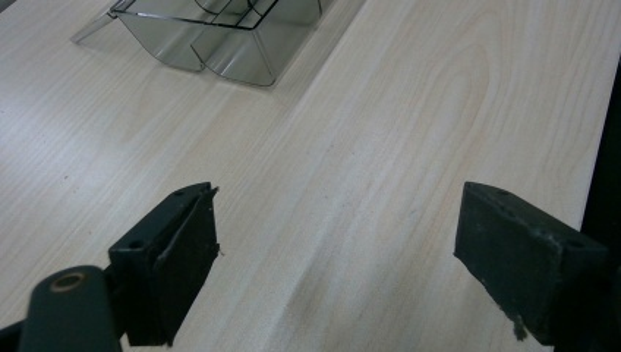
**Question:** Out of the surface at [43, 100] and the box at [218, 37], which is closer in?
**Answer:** The nearer one is the box at [218, 37].

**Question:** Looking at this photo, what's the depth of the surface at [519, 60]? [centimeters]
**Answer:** Close to 16.6 centimeters.

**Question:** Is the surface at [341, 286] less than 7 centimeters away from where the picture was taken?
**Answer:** no

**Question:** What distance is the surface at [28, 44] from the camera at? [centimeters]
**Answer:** The camera is 31.5 centimeters from the surface at [28, 44].

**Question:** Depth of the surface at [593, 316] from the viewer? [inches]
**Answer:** That's 2.4 inches.

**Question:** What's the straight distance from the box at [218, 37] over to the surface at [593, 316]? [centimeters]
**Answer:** About 19.2 centimeters, straight-line.

